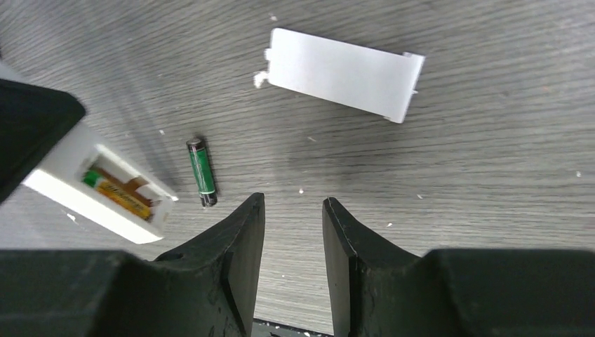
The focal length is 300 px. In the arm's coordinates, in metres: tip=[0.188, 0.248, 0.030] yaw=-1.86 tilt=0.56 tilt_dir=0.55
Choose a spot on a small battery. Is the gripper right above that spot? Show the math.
Small battery: at (199, 158)
Going straight down, the gripper lands at: (307, 185)
Gap right in the picture ≈ -0.066 m
Gap up in the picture ≈ 0.005 m
Picture right, in the arm's axes = (cos(yaw), sin(yaw)) = (cos(-1.86), sin(-1.86)) = (-0.285, -0.958)
Picture up, in the arm's axes = (-sin(yaw), cos(yaw)) = (0.958, -0.285)
Move = gap right × picture right + gap up × picture up = -0.066 × (-0.285, -0.958) + 0.005 × (0.958, -0.285) = (0.024, 0.062) m
New position = tip + move = (0.188, 0.248) + (0.024, 0.062) = (0.212, 0.310) m
Distance to move = √(0.024² + 0.062²) = 0.066 m
Lined up (within 0.02 m)? 0.066 ≥ 0.02, so no
